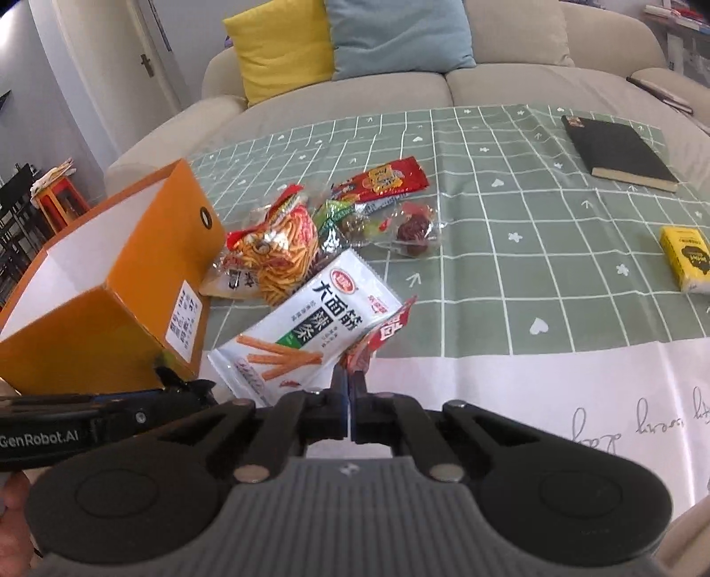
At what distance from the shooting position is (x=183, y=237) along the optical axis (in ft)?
0.937

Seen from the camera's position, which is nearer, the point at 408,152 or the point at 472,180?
the point at 472,180

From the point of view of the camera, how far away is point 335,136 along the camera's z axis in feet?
1.790

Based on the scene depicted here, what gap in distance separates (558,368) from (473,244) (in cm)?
13.4

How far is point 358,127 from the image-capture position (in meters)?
0.557

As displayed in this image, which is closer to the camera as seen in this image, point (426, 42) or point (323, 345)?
point (323, 345)

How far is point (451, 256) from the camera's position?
0.898 feet

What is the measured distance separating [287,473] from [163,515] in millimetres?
24

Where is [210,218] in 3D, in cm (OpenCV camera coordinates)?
(-16.3, -9.4, 35.8)

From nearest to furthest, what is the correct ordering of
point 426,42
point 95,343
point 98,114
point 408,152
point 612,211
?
point 95,343 → point 612,211 → point 408,152 → point 426,42 → point 98,114

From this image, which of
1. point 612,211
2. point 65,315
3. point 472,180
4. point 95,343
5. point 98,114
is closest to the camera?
point 65,315

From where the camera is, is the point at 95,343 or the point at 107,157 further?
the point at 107,157

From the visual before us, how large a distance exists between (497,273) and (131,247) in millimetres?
282

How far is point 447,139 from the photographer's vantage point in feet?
1.439

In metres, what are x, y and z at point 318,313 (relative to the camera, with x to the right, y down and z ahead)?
(-0.022, 0.010, 0.233)

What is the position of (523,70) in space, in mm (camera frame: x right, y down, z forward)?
(454, -598, 631)

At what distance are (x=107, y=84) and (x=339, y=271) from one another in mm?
2778

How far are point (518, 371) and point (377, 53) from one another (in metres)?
0.967

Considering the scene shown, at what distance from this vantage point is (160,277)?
23.5cm

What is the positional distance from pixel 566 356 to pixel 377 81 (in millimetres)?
840

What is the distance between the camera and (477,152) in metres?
0.392

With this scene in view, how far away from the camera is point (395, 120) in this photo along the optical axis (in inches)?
21.42

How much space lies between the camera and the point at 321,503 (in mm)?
46
